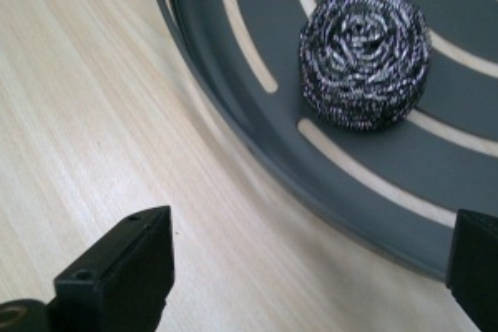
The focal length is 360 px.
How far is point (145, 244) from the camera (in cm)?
7.8
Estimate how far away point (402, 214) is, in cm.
17.6
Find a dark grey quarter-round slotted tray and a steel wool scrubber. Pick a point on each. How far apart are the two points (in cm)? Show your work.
Dark grey quarter-round slotted tray: pixel (472, 181), depth ≈ 17.6 cm
Steel wool scrubber: pixel (364, 63), depth ≈ 14.8 cm
Difference across the image ≈ 7.6 cm
Depth difference = 17.6 - 14.8 = 2.8 cm
Distance = sqrt(difference across the image^2 + depth difference^2) = sqrt(7.6^2 + 2.8^2) = 8.1 cm
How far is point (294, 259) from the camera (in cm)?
17.9
